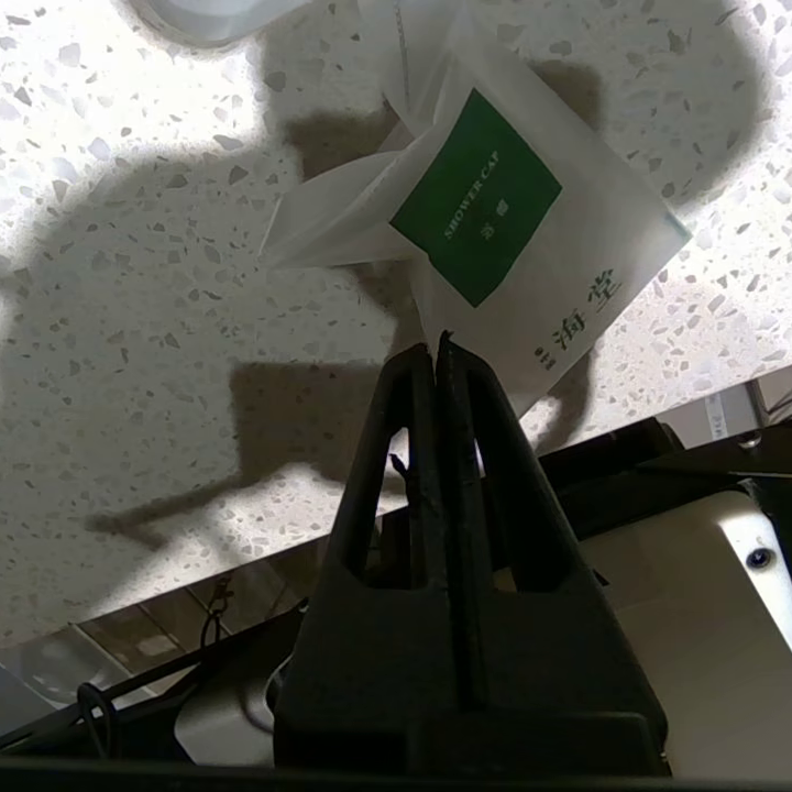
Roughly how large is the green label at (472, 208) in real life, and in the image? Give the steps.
Real span ≈ 2.9 cm
Edge pixels: (434, 267), (520, 135)
Span in the image = √((520 - 434)² + (267 - 135)²) = 158 px
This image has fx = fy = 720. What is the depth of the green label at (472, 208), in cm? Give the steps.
Distance = focal length × real span / span in the image = 720 × 2.9 / 158 = 13.2 cm
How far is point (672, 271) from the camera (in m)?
0.17
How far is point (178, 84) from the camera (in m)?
0.15
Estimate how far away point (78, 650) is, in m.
0.63
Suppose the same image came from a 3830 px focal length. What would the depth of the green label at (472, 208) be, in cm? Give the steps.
Distance = focal length × real span / span in the image = 3830 × 2.9 / 158 = 70.3 cm
